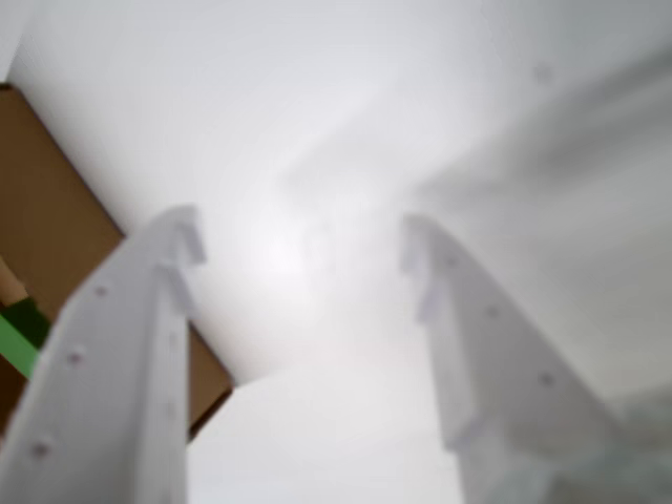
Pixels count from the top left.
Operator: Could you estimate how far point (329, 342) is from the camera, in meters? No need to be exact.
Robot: about 0.18 m
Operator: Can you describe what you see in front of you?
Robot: My two pale grey gripper fingers are open over a blurry, mostly white surface with soft grey shadows. At the left edge there is a brown, cardboard-like object with something bright green beside it.
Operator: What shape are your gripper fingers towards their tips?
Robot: Tapered, with small hooked tips
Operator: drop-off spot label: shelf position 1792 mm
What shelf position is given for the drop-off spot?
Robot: 1792 mm
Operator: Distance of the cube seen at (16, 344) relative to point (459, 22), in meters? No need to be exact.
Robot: about 0.13 m
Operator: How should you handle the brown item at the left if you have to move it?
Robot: Grip its edge gently, without crushing it
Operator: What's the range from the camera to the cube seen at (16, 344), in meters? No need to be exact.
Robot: about 0.21 m
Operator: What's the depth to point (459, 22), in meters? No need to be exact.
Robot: about 0.14 m
